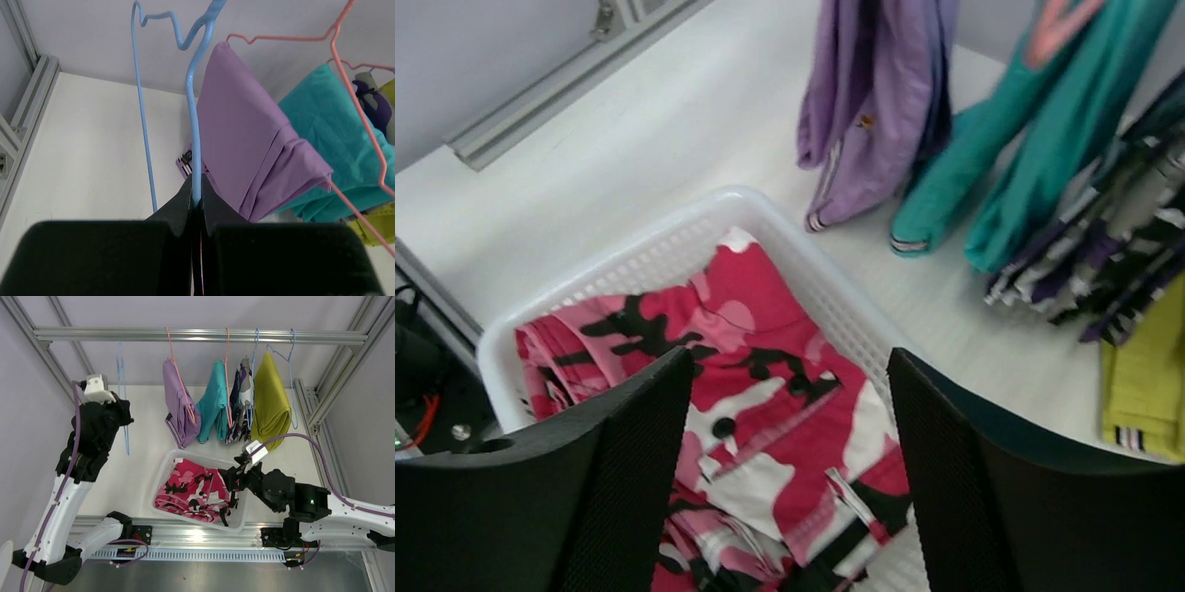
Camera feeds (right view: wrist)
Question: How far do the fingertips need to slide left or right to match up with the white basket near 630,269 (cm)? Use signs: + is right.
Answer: -14.0

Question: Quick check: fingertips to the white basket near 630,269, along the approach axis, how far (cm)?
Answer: 19.8

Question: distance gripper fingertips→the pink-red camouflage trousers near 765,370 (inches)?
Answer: 10.4

